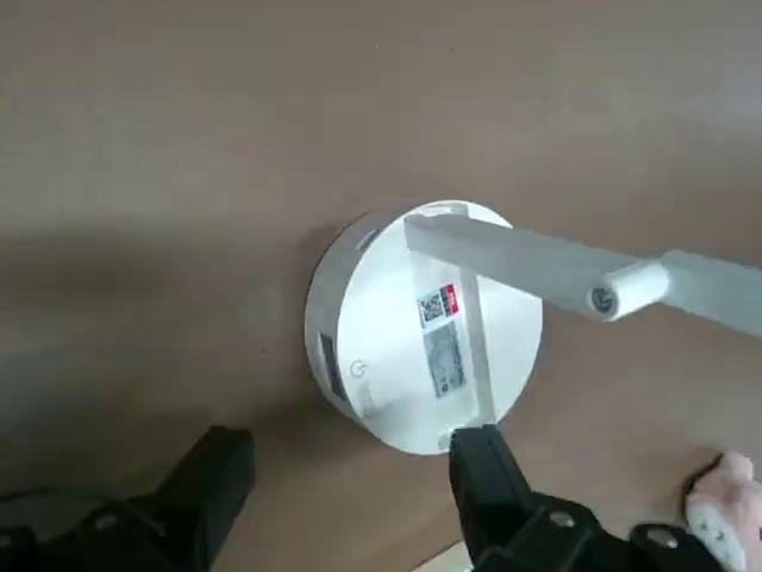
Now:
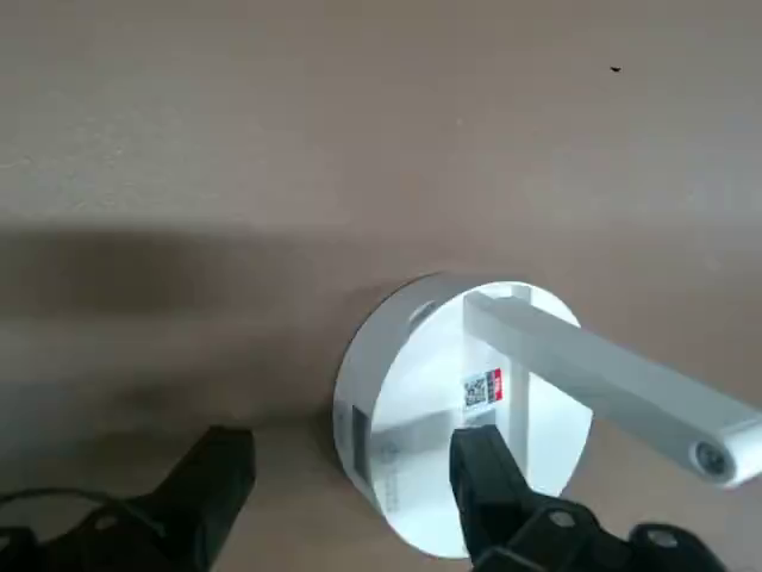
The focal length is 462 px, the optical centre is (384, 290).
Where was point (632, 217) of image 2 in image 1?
[561, 131]
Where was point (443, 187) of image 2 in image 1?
[374, 125]
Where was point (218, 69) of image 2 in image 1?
[136, 39]
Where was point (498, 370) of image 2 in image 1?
[450, 285]
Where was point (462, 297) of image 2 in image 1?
[402, 220]
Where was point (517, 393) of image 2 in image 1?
[470, 304]
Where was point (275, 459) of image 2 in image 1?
[260, 395]
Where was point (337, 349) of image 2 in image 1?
[300, 289]
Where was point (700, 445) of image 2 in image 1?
[594, 291]
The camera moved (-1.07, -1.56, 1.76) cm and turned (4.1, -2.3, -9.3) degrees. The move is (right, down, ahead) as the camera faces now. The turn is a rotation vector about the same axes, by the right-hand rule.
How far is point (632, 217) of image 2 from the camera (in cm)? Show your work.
In image 1: (561, 131)
Lens distortion: small
Corrected for the turn = (561, 131) rotated by (-4.1, 2.3, 9.3) degrees = (600, 196)
Shift in x = 600 - 632 = -32 px
Pixels from centre = 600 - 384 = 216 px
Depth = (focal length * move right - pixels from centre * move ahead) / shift = (462 * (-1.07) - 216 * 1.76) / (-32) = (-494.34 - 380.16) / (-32) = -874.5 / (-32) = 27.3 cm
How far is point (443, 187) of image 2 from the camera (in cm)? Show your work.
In image 1: (374, 125)
Lens distortion: small
Corrected for the turn = (374, 125) rotated by (-4.1, 2.3, 9.3) degrees = (416, 163)
Shift in x = 416 - 443 = -27 px
Pixels from centre = 416 - 384 = 32 px
Depth = (focal length * move right - pixels from centre * move ahead) / shift = (462 * (-1.07) - 32 * 1.76) / (-27) = (-494.34 - 56.32) / (-27) = -550.66 / (-27) = 20.4 cm
